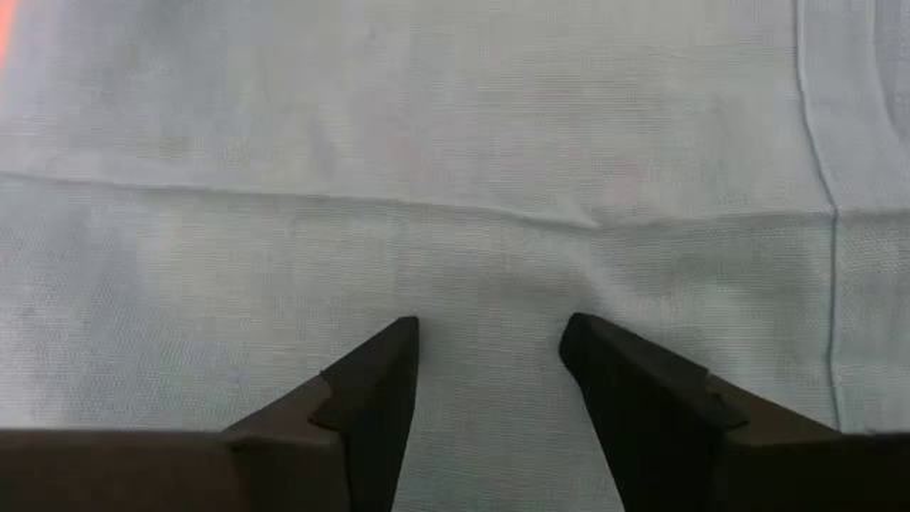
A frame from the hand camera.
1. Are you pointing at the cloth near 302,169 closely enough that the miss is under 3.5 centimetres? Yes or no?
no
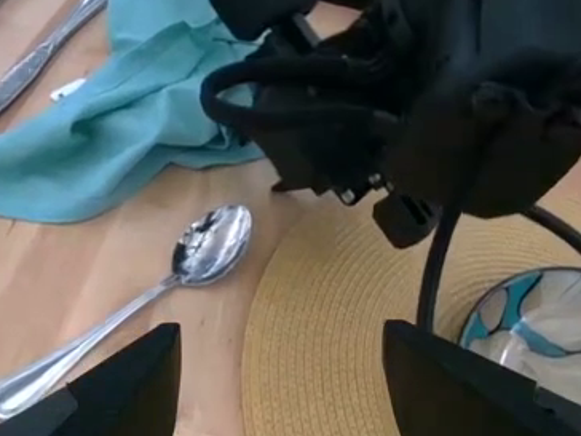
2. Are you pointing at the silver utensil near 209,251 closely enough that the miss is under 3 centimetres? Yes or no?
no
